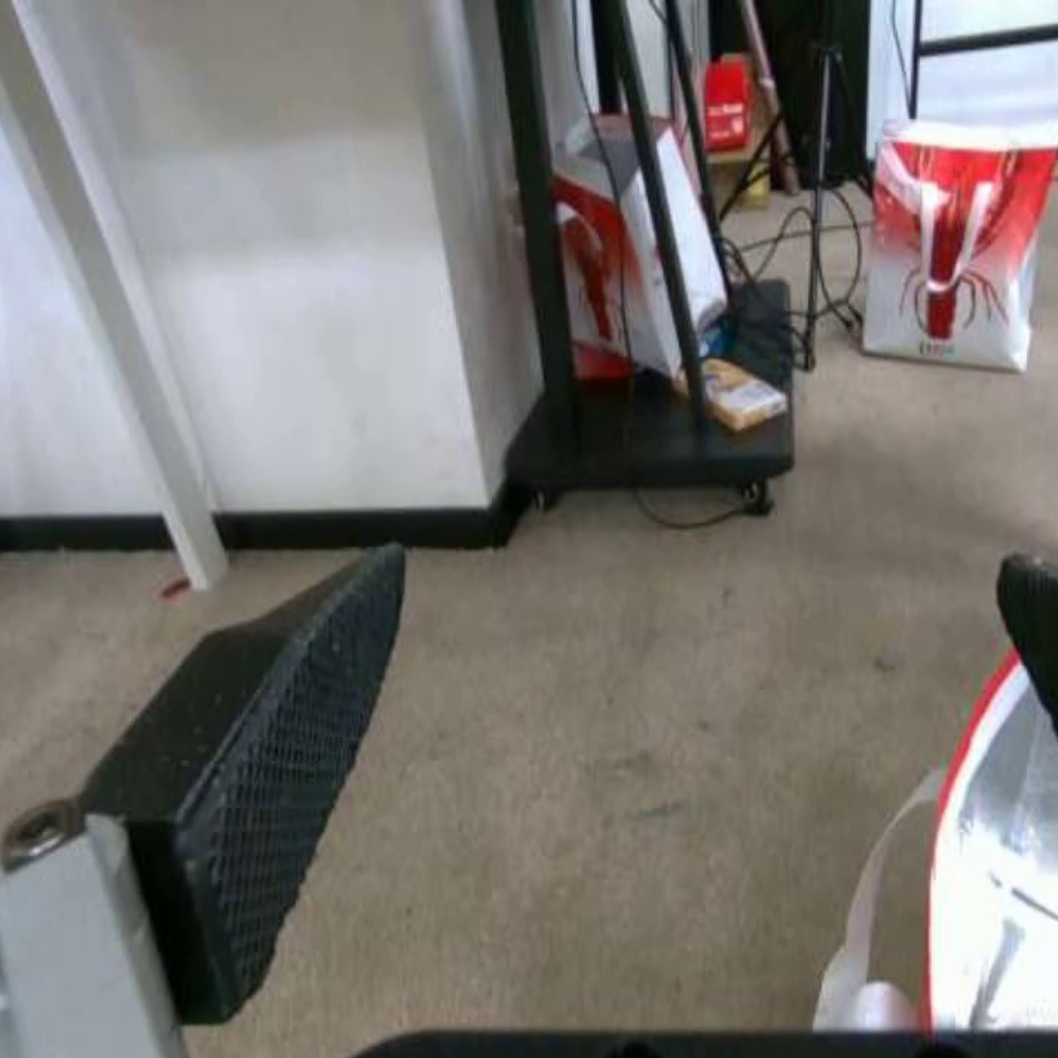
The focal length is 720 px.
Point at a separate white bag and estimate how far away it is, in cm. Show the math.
Location: (963, 247)
Edges: (874, 229), (1036, 250)
Size in the image = sqrt((1036 - 874)^2 + (250 - 229)^2) = 163 px
Physical size ≈ 26.4 cm
Depth = focal length * physical size / size in the image = 720 * 26.4 / 163 = 116.6 cm
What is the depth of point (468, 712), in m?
0.781
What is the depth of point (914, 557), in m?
0.900
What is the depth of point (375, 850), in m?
0.661
